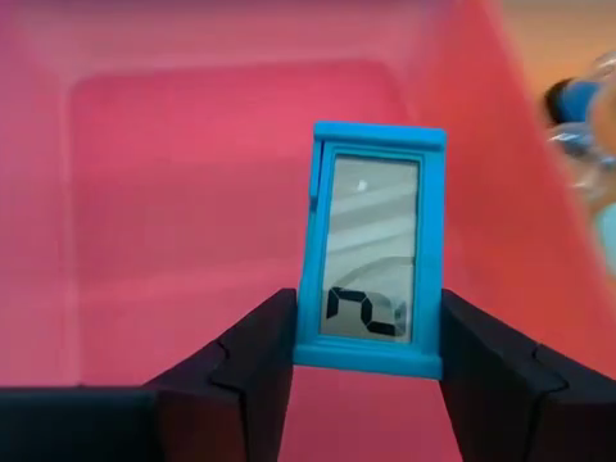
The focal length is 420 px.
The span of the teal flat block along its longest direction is 2.3 inches.
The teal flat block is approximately 1.3 inches in width.
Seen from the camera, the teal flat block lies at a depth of 4.0 inches.
